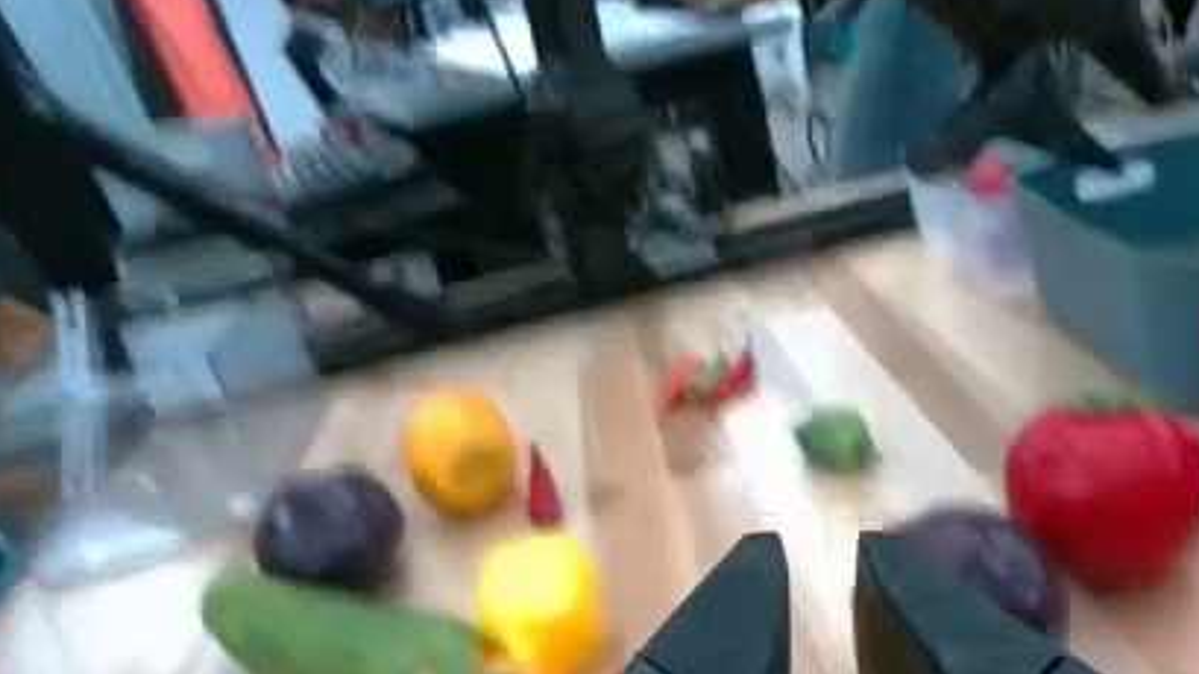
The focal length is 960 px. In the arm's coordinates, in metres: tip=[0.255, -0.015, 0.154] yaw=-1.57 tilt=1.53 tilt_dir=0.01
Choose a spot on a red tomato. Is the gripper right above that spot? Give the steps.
Red tomato: pixel (1106, 467)
Going straight down, the gripper lands: below the image
Offset right in the image ≈ 0.091 m
Offset up in the image ≈ 0.186 m
Image right, in the arm's axes = (cos(yaw), sin(yaw)) = (cos(-1.57), sin(-1.57)) = (0.001, -1.000)
Image up, in the arm's axes = (-sin(yaw), cos(yaw)) = (1.000, 0.001)
Move = offset right · image right + offset up · image up = 0.091 · (0.001, -1.000) + 0.186 · (1.000, 0.001) = (0.186, -0.091) m
Target = tip + move = (0.255, -0.015) + (0.186, -0.091) = (0.441, -0.106) m
Length of the move = √(0.186² + (-0.091)²) = 0.207 m
Lined up (within 0.02 m)? 0.207 ≥ 0.02, so no
